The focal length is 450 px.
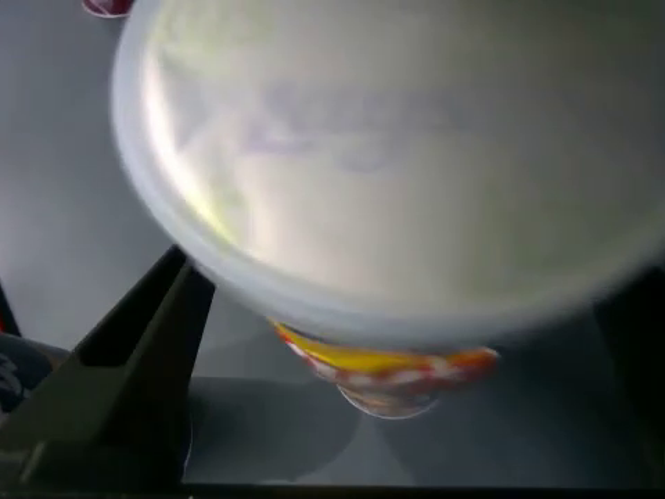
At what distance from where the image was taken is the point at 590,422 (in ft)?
0.715

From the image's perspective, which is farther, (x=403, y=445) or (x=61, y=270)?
(x=61, y=270)

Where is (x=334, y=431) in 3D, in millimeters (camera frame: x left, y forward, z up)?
(-2, 228, -91)

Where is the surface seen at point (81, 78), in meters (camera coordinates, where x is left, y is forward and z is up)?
(0.186, 0.355, 0.127)

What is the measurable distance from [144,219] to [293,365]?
134 millimetres

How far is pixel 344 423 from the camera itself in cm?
23.0

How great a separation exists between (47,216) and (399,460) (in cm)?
25.7

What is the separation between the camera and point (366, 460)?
0.221 metres

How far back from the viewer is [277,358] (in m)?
0.248

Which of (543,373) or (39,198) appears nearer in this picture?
(543,373)

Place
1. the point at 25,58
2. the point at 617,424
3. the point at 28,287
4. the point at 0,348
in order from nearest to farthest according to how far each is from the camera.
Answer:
1. the point at 0,348
2. the point at 617,424
3. the point at 28,287
4. the point at 25,58

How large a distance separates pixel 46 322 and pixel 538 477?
27.2 centimetres

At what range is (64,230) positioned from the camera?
29.7 cm

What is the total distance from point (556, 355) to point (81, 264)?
0.275 m

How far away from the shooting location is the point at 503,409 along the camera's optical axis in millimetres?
225

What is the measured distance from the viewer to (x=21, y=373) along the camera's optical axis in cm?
14.1

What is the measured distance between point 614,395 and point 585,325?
0.121 ft

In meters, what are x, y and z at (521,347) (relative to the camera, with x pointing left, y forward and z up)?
(-0.100, 0.236, -0.052)

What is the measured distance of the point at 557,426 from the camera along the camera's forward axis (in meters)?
0.219

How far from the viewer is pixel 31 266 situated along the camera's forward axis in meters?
0.287

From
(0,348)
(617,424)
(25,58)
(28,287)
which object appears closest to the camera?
(0,348)

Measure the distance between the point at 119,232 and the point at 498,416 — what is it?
242 mm

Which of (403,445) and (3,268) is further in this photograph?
(3,268)
